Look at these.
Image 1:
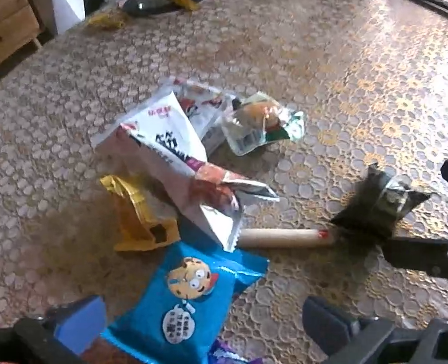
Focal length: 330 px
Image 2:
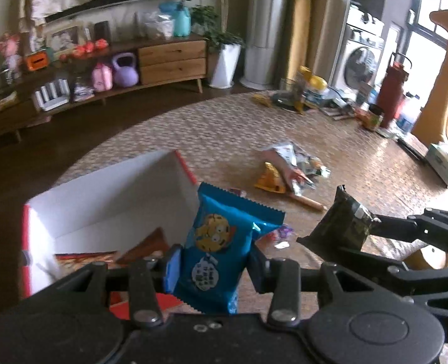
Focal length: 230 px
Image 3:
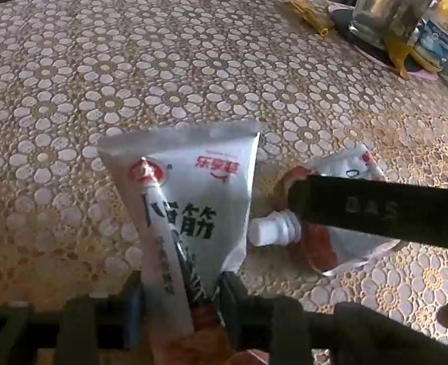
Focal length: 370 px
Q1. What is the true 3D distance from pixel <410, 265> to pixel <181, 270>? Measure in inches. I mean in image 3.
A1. Roughly 7.1 inches in a straight line.

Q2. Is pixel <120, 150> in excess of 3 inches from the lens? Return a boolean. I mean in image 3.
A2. true

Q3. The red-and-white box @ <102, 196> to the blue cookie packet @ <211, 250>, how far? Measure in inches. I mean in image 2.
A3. 11.9 inches or so.

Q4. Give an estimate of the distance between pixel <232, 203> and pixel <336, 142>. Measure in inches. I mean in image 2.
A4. Roughly 22.8 inches in a straight line.

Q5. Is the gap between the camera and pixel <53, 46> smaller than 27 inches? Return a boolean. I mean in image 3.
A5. true

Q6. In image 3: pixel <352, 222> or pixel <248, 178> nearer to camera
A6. Pixel <352, 222> is in front.

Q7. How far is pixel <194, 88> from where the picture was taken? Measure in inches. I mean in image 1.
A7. Its depth is about 10.8 inches.

